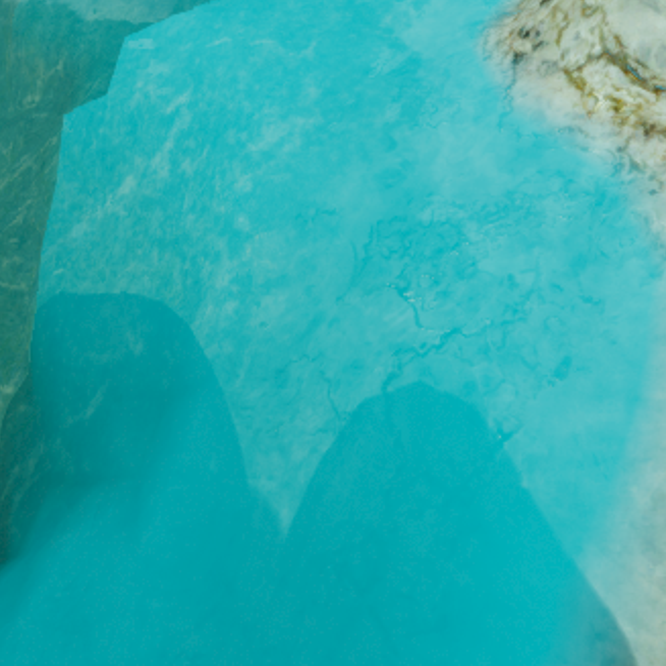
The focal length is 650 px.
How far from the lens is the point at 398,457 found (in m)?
6.02

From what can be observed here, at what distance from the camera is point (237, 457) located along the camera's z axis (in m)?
6.95

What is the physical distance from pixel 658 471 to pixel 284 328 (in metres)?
3.98

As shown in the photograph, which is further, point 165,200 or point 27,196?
point 27,196

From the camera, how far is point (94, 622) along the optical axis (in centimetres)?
652

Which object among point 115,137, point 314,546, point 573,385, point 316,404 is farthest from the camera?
point 115,137

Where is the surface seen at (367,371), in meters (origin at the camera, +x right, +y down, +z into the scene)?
(0.36, 0.34, 6.51)

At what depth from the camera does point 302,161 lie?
24.5 ft

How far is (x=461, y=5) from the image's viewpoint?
26.4ft

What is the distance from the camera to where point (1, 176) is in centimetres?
1568

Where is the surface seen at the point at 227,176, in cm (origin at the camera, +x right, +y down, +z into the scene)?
(-130, -198, 798)

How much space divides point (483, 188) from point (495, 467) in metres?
2.92

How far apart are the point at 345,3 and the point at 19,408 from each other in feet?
27.2

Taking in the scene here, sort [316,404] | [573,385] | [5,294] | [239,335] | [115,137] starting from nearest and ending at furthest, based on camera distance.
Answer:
[573,385] < [316,404] < [239,335] < [115,137] < [5,294]

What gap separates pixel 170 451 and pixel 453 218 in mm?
4009

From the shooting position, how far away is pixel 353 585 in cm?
577

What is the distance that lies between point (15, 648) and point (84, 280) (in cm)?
483

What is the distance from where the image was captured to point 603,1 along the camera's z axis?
20.4 ft

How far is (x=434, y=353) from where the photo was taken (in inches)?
241

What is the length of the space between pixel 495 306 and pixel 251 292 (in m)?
2.91

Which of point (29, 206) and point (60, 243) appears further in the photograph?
point (29, 206)

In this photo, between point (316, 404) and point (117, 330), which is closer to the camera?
point (316, 404)

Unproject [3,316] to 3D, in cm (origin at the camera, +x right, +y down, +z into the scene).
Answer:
(-627, -42, 1302)
